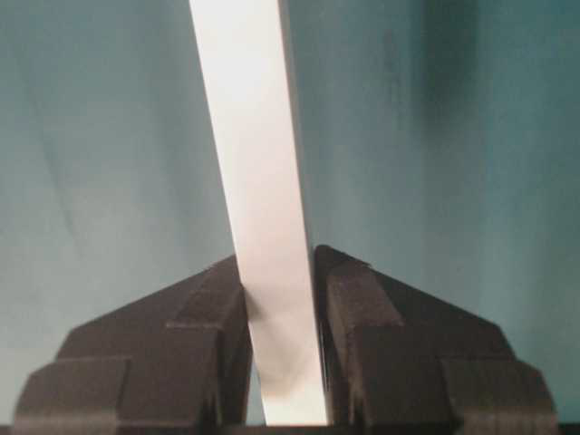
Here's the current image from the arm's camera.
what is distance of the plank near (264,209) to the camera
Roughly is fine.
approximately 12 centimetres
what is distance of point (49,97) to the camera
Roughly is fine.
approximately 33 centimetres
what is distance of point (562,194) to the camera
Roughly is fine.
approximately 34 centimetres
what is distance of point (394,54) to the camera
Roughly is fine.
approximately 31 centimetres
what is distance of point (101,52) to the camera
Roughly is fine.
approximately 32 centimetres
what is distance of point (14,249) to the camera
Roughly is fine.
approximately 38 centimetres
